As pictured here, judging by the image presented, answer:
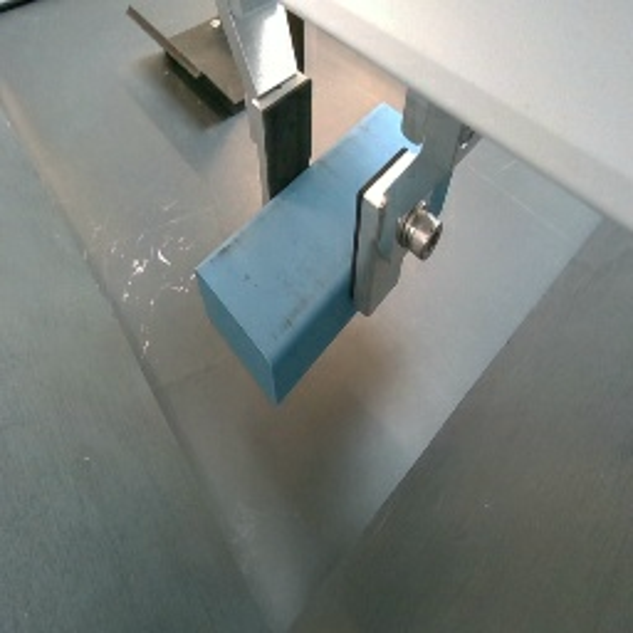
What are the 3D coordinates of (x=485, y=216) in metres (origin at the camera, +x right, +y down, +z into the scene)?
(0.121, -0.052, 0.264)

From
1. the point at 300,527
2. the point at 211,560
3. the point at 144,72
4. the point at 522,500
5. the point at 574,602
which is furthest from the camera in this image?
the point at 144,72

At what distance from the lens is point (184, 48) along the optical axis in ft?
1.197

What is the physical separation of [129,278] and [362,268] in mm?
177

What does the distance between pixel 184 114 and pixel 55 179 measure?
106mm

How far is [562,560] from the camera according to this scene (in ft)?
0.334

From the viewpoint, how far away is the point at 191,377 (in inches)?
8.17

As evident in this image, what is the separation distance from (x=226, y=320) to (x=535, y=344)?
0.151m

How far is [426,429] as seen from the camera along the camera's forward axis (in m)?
0.193

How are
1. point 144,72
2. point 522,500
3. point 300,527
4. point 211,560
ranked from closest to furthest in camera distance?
point 522,500, point 211,560, point 300,527, point 144,72

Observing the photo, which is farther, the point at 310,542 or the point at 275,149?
the point at 310,542

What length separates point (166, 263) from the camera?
0.809ft

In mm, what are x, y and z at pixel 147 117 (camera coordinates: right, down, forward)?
(-137, -126, 325)

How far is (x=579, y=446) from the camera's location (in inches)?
4.98

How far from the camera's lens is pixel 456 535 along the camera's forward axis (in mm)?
130

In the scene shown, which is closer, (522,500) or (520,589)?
(520,589)

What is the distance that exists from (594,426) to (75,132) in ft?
1.225

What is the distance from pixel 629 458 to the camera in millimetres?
113

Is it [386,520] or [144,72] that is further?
[144,72]

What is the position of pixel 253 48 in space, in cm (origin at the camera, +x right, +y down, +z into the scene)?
(-1.8, -6.3, 12.1)

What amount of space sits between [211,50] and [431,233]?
1.078 ft

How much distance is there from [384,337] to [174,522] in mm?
128

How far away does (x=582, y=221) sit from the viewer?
26.1cm
